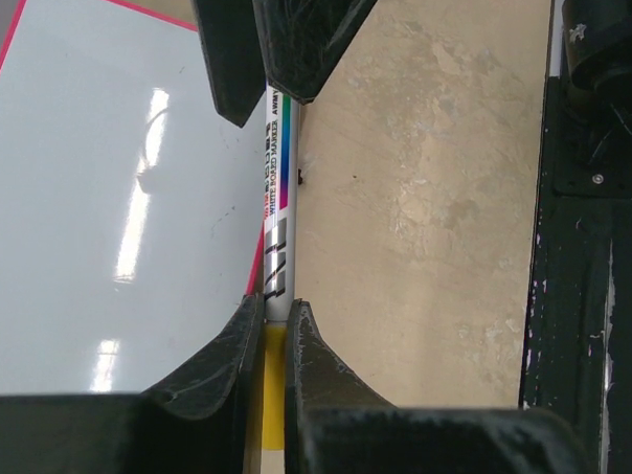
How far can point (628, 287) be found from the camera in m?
0.401

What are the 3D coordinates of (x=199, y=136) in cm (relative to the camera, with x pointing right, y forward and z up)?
(-12.5, 47.7, 10.8)

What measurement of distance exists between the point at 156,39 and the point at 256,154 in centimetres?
16.3

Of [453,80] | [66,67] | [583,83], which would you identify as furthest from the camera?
[453,80]

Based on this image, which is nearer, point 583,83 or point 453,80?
point 583,83

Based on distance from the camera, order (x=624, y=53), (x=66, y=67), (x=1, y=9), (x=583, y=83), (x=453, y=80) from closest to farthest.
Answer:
1. (x=624, y=53)
2. (x=583, y=83)
3. (x=66, y=67)
4. (x=453, y=80)
5. (x=1, y=9)

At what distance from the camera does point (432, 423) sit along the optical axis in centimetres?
3.5

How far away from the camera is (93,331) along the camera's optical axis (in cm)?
42.7

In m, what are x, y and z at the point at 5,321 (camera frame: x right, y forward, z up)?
(-0.288, 0.405, -0.079)

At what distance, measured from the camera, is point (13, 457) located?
0.032m

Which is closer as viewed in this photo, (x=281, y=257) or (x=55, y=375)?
(x=281, y=257)

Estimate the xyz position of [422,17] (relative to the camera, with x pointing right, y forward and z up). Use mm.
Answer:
(126, 535, 262)

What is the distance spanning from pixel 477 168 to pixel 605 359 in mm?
210

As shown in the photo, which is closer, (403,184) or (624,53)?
(624,53)

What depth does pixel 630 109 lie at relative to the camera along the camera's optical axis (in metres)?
0.373

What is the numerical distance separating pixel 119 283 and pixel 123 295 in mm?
13

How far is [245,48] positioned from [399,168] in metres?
0.347

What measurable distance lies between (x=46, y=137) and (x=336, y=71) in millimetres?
329

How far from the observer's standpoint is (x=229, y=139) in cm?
48.6

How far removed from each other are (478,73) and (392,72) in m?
0.095

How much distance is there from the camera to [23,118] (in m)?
0.428

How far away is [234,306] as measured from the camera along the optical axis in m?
0.468

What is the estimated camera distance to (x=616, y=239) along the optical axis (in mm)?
413
